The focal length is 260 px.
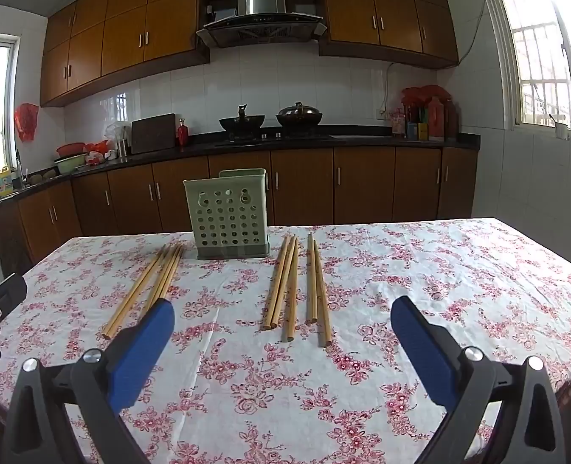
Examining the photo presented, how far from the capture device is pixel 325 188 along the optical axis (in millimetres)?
1555

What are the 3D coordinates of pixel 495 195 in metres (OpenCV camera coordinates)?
(1.469, -0.245, 1.374)

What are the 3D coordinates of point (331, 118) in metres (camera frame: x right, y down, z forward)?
(0.366, -0.899, 1.917)

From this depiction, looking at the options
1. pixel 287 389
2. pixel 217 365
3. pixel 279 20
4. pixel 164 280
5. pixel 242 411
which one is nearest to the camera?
pixel 242 411

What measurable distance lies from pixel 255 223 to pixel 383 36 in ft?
5.929

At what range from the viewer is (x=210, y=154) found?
1441 mm

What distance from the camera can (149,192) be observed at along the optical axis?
1.494m

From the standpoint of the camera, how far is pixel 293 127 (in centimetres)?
163.0

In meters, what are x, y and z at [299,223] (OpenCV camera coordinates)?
(0.088, -0.051, 1.635)

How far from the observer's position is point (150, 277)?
0.379 m

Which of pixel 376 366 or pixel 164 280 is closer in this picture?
pixel 376 366

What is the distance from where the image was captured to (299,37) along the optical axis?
5.154 feet

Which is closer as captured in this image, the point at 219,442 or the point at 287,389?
the point at 219,442

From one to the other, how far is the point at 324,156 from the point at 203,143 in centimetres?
97.2

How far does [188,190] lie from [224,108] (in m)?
1.747

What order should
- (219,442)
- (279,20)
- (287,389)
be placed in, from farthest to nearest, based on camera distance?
(279,20)
(287,389)
(219,442)

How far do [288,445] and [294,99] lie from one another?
208.3 cm

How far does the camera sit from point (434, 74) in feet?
5.786

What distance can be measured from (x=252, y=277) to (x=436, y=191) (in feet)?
5.448

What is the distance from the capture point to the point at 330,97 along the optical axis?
1.853 m

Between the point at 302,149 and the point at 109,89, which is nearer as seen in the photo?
the point at 302,149

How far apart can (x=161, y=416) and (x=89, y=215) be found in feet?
6.312

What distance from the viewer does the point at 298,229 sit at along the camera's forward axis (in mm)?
550
